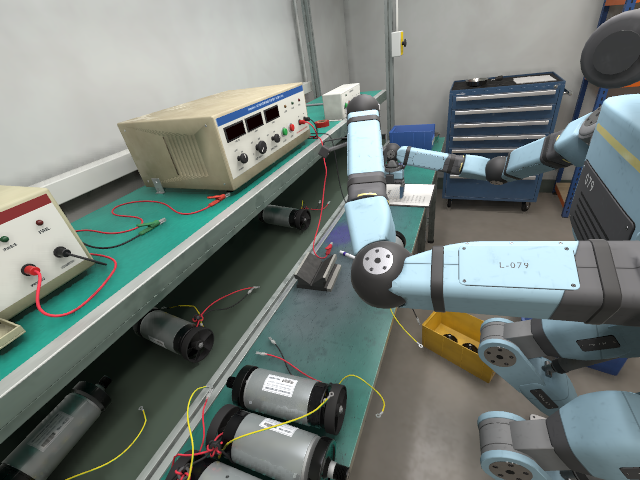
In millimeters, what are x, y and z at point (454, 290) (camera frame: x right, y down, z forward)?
(169, 64, 396)

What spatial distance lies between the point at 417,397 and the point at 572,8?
2.69 meters

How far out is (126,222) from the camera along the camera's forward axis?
2.551ft

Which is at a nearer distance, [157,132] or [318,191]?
[157,132]

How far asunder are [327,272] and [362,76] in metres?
2.53

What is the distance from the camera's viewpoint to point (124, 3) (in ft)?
3.32

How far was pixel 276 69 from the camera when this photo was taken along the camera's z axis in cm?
182.4

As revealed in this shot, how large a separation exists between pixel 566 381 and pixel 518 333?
25.8 cm

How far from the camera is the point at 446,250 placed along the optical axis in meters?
0.42

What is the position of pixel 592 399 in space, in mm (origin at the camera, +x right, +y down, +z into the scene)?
(596, 349, 689)

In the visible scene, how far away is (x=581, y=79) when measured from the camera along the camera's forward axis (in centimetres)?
229.5

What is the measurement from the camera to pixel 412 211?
1243 millimetres

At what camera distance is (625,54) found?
384 mm

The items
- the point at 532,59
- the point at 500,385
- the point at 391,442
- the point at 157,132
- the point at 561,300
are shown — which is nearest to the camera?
the point at 561,300

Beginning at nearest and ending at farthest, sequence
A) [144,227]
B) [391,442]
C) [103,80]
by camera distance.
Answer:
[144,227] < [103,80] < [391,442]

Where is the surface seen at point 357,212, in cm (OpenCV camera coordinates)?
(6.2, -4.5, 51.7)

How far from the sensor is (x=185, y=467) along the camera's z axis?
1.562 feet

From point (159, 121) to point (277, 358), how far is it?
650mm

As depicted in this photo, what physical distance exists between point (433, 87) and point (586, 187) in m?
2.39

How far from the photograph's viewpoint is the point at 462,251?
414mm

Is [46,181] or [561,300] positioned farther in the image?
[46,181]

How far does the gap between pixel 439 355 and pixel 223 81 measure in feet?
5.48

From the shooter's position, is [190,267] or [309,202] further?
[309,202]
